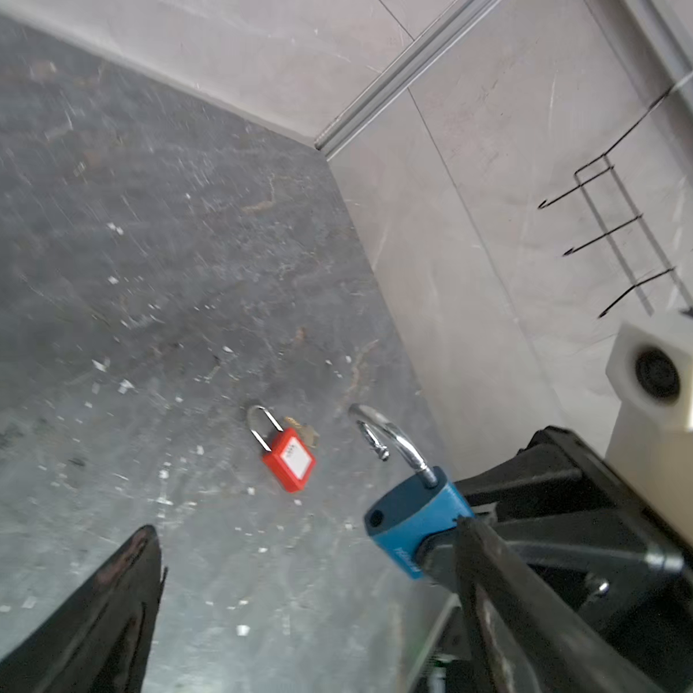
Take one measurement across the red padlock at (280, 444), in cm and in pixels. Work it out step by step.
True size: about 4.1 cm
Edge pixels: (262, 457), (297, 433)
Apparent size = sqrt((297 - 262)^2 + (457 - 433)^2) = 42 px
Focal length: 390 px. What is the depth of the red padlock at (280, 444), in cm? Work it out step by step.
Distance from the camera = focal length * true size / apparent size = 390 * 4.1 / 42 = 38.1 cm
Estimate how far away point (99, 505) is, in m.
0.268
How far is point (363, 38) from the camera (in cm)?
61.4
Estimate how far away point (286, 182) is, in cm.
61.8
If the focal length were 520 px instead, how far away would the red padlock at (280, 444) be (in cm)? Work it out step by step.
Distance from the camera = focal length * true size / apparent size = 520 * 4.1 / 42 = 50.8 cm
